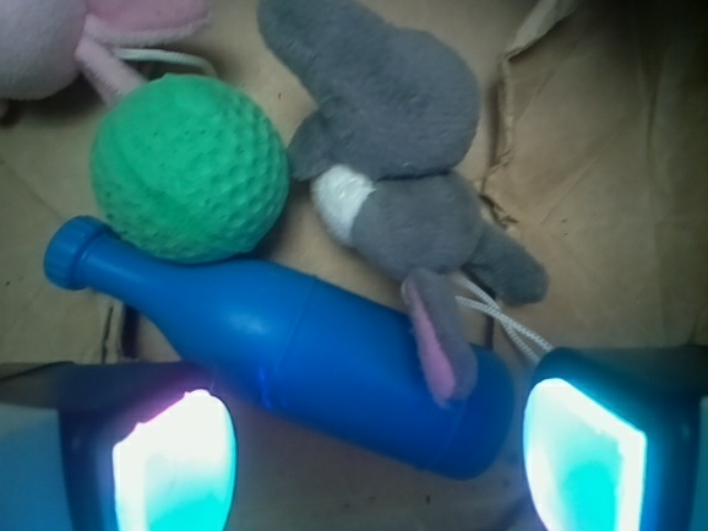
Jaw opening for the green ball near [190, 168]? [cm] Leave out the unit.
4.1
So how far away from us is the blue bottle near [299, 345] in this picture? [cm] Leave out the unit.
8.4
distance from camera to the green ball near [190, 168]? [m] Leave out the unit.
0.076
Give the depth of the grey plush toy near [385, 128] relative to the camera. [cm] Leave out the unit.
8.3
